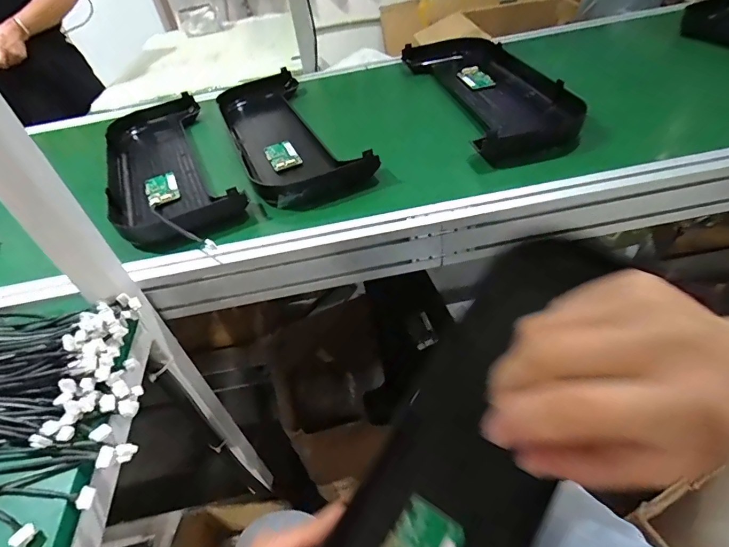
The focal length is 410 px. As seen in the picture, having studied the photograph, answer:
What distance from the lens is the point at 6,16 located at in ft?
3.565

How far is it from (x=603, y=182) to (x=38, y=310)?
2.444 feet

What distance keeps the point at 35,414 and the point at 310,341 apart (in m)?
0.713

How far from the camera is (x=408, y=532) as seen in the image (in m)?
0.332

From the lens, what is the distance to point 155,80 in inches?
45.92

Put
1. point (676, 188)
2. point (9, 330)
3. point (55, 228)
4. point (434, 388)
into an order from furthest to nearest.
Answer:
point (434, 388) → point (676, 188) → point (9, 330) → point (55, 228)

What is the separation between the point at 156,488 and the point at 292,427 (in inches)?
22.07

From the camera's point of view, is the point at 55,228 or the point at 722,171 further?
the point at 722,171

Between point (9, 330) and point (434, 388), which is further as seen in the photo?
point (434, 388)

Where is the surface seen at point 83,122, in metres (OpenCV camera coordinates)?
(-0.703, -0.377, 1.022)

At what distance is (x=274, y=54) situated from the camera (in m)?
1.159

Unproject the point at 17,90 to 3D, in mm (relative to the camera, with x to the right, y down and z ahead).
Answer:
(-978, -516, 1154)

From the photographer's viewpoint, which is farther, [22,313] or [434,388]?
[434,388]

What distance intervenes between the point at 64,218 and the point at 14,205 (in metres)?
0.041

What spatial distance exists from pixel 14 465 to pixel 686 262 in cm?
156.0

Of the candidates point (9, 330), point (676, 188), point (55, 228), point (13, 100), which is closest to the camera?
point (55, 228)

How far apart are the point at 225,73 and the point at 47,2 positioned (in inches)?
21.04

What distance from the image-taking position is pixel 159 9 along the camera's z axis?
2.103m

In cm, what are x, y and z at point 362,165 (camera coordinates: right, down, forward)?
(-0.4, -15.9, 60.3)

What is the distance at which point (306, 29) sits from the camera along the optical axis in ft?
3.131

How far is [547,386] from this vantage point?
0.524 feet

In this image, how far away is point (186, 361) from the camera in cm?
63.0

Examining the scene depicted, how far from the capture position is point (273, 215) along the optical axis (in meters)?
0.599
